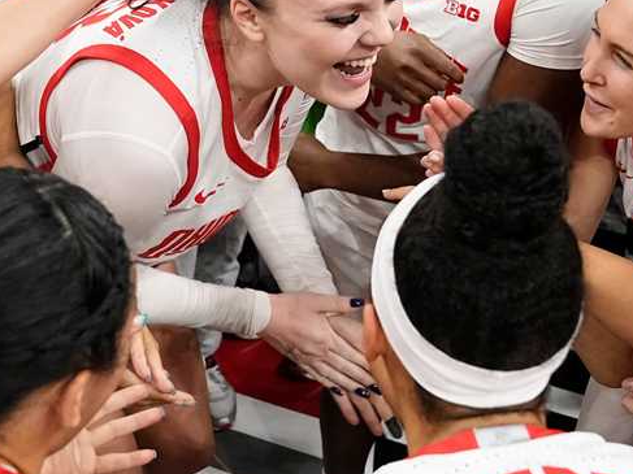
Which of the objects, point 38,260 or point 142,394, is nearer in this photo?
point 38,260

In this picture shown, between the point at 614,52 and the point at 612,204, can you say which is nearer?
the point at 614,52

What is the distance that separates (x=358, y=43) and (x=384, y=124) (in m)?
0.73

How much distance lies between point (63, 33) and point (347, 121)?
1097 mm

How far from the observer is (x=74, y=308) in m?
1.33

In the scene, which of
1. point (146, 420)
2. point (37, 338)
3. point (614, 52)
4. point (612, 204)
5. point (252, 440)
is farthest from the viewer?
point (612, 204)

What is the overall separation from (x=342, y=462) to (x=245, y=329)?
2.44ft

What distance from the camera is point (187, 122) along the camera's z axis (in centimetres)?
231

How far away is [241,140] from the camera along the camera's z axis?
251cm

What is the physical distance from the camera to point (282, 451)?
3609 millimetres

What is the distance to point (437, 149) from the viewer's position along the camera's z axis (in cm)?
230

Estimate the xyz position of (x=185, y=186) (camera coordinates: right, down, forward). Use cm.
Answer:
(-27, -10, 241)

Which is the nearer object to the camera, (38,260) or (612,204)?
(38,260)

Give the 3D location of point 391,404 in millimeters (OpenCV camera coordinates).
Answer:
(98, 220, 1595)

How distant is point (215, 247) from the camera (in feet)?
11.6

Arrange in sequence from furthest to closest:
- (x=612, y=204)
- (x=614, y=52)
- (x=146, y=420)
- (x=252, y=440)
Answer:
1. (x=612, y=204)
2. (x=252, y=440)
3. (x=614, y=52)
4. (x=146, y=420)

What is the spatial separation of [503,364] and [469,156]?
258mm

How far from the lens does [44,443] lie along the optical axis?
1425 mm

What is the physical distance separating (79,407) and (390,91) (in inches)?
63.5

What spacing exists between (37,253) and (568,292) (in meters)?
0.65

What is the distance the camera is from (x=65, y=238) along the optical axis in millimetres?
1332

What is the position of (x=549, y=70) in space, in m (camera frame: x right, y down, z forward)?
(0.54, -0.39, 2.82)

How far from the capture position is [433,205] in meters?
1.51
